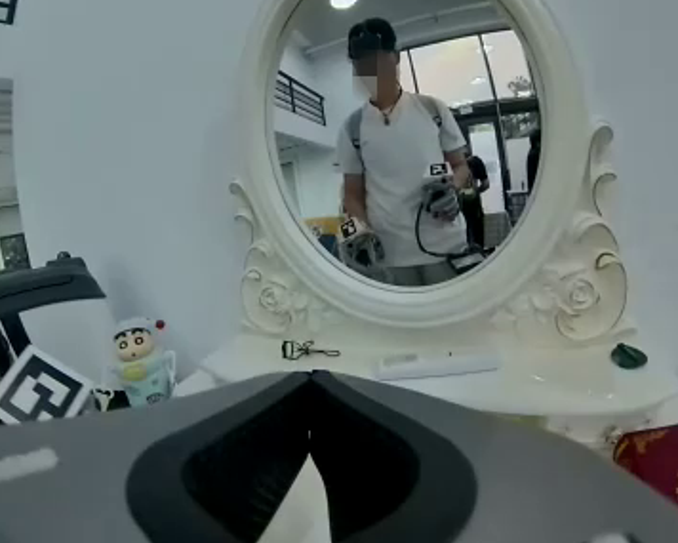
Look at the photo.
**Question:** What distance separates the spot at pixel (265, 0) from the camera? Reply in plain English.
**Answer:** 36.5 cm or so.

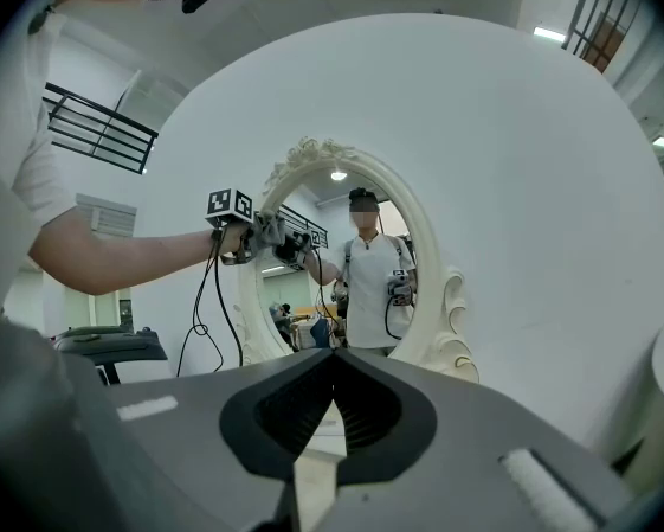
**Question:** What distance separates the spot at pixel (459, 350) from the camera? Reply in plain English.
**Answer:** 30.3 cm or so.

